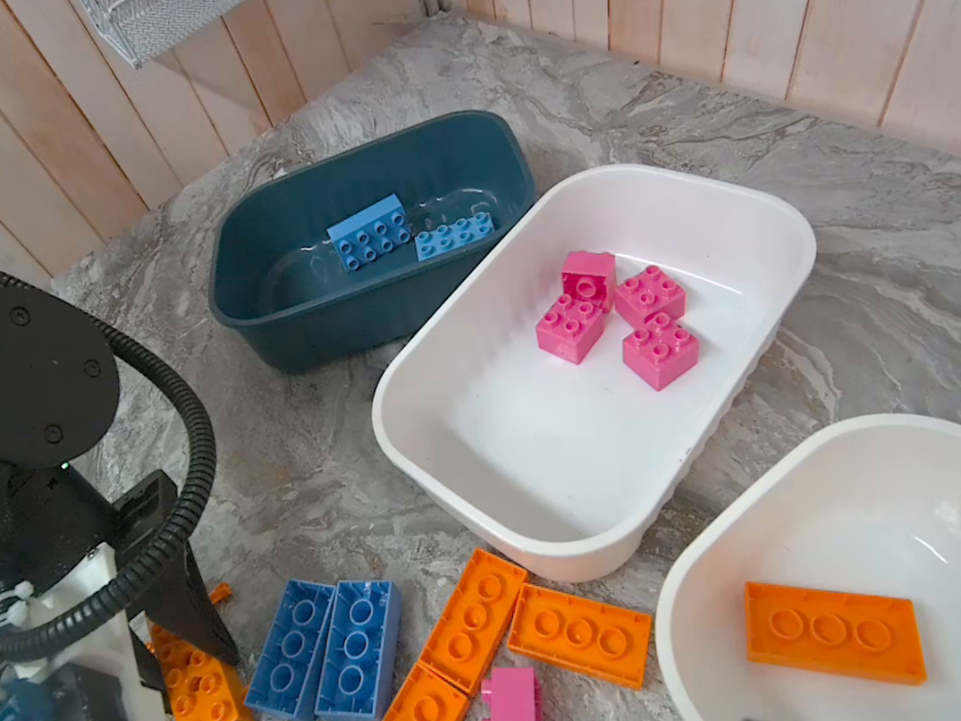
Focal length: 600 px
<question>If the orange lego seen at [813, 629] were slid straight toward the orange brick seen at [586, 637], would it move right or left across the image?</question>
<answer>left</answer>
<question>Starting from the middle of the photo, should the arm slide right or left to avoid the orange lego seen at [813, 629]?</question>
<answer>left</answer>
